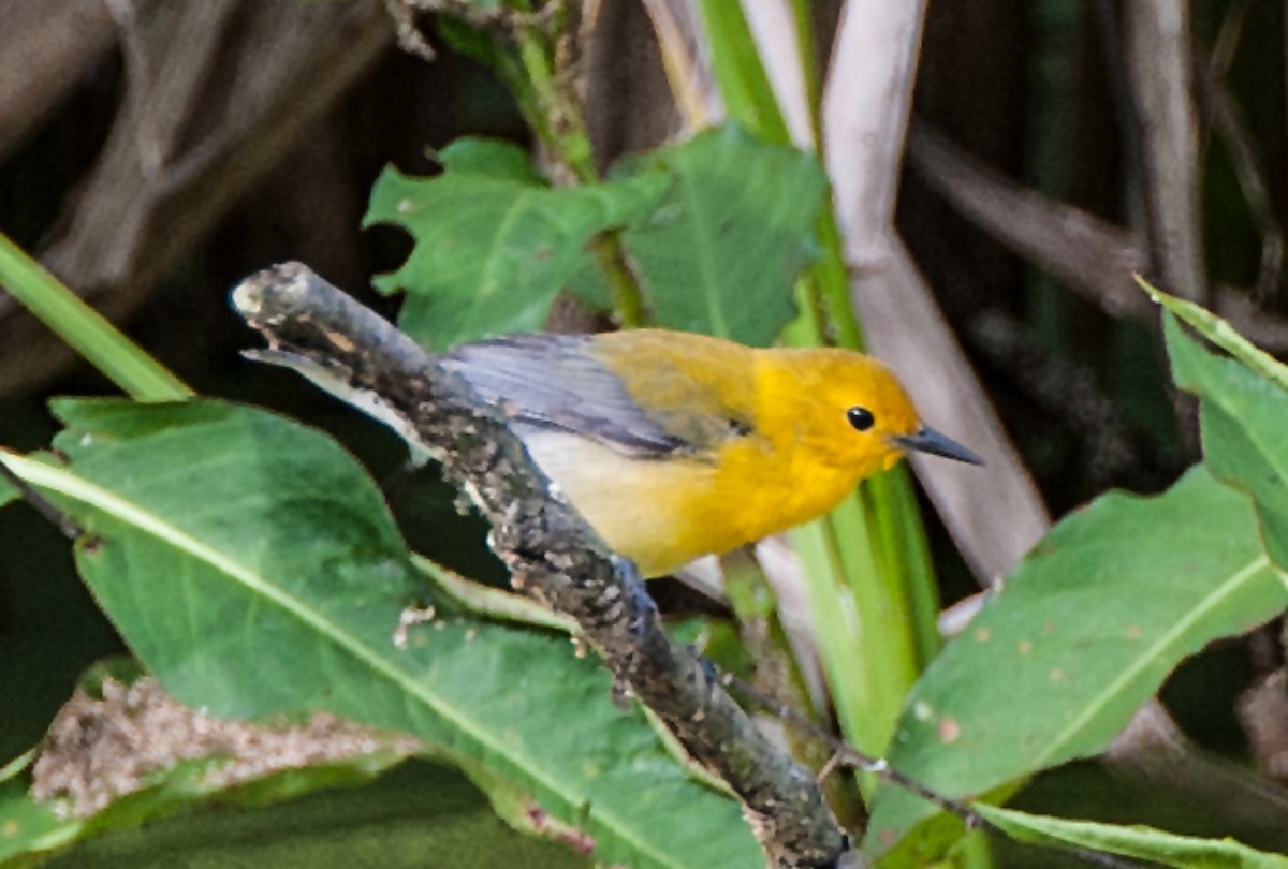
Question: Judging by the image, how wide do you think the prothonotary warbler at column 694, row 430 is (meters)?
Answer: 0.039

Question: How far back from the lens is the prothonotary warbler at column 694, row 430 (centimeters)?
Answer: 40.6

